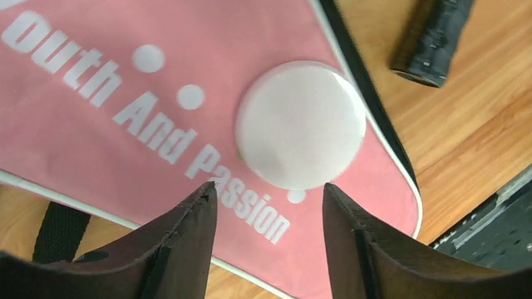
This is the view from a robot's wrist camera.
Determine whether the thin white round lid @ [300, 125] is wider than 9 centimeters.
no
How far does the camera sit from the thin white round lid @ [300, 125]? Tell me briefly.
The distance from the camera to the thin white round lid @ [300, 125] is 17.2 centimeters.
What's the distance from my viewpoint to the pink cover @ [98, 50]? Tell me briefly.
Measured from the camera, the pink cover @ [98, 50] is 12.8 centimeters away.
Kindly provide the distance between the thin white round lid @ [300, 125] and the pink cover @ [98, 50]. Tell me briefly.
Straight-line distance, the thin white round lid @ [300, 125] to the pink cover @ [98, 50]: 9.3 centimeters.
